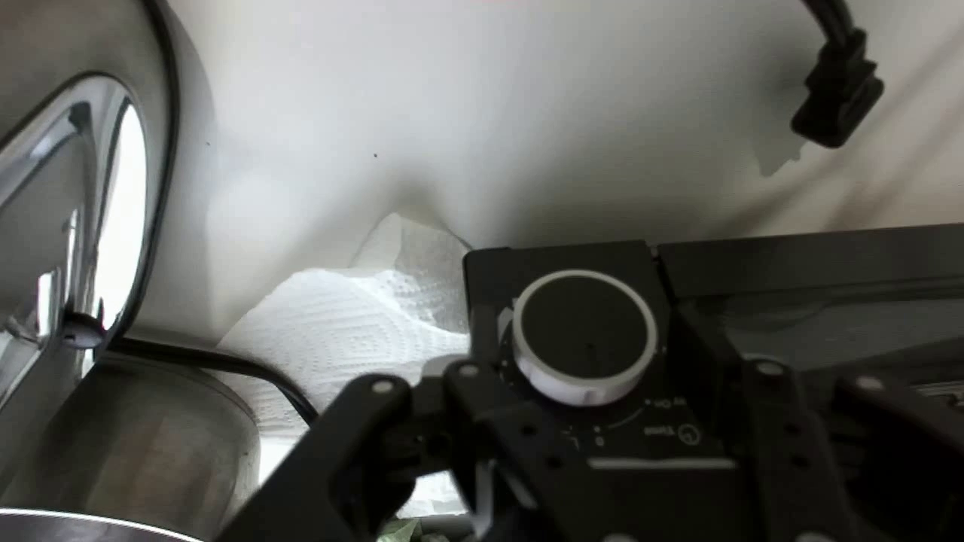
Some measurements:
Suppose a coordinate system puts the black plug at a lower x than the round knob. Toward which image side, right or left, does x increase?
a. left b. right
a
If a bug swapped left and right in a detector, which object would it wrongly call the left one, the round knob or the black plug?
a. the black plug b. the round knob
a
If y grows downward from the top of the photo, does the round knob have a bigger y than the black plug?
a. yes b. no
a
